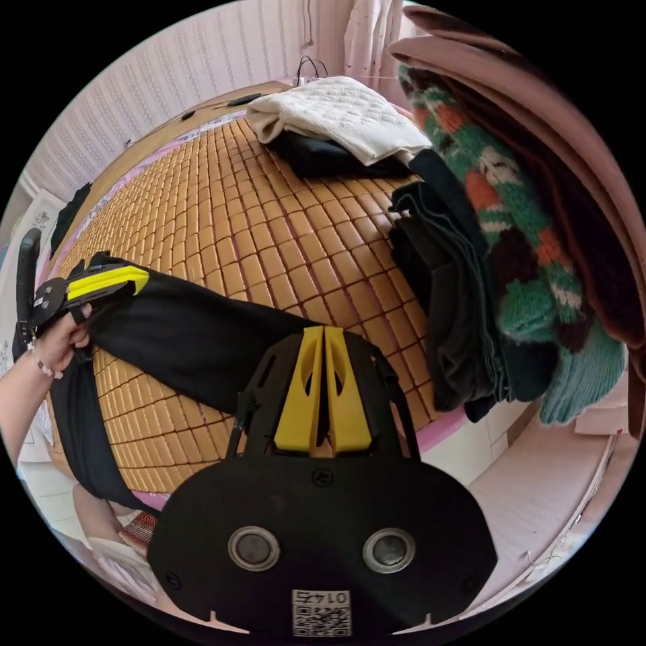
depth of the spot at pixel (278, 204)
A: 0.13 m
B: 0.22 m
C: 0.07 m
B: 0.22 m
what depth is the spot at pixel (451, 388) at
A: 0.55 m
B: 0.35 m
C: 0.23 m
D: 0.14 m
D: 0.14 m
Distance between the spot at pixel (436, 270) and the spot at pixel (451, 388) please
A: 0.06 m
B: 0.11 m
B: 0.11 m
